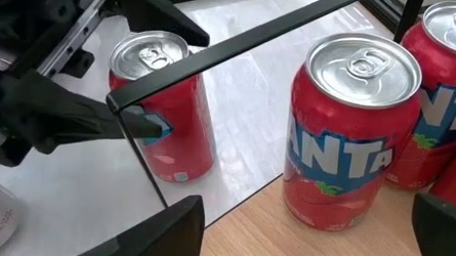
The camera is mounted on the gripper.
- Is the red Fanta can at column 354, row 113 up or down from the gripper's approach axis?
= Up
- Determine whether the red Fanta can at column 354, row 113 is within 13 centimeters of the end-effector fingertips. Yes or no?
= Yes
